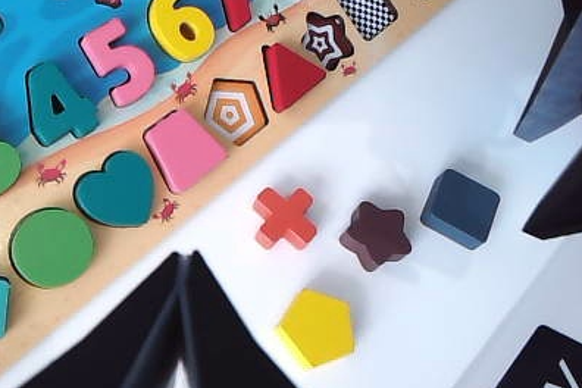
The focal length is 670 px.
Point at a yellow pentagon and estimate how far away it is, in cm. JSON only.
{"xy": [315, 328], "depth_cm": 30.0}
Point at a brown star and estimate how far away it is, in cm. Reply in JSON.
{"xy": [378, 234], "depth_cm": 32.5}
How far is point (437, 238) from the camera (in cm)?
34.5
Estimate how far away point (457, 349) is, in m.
0.321
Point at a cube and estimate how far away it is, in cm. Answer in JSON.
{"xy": [459, 209], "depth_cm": 33.9}
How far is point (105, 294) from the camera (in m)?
0.297
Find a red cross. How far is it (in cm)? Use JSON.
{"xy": [285, 218], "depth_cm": 32.4}
